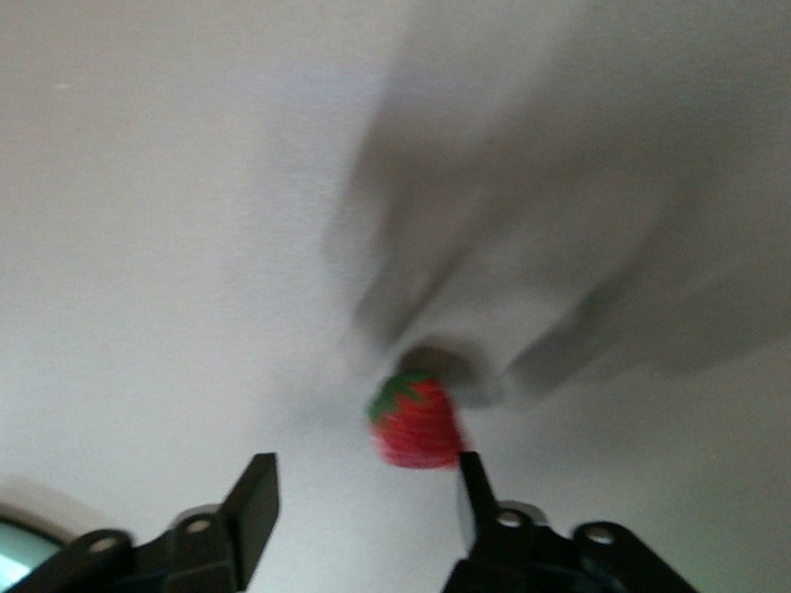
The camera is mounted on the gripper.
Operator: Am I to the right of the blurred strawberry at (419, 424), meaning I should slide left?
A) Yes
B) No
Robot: B)
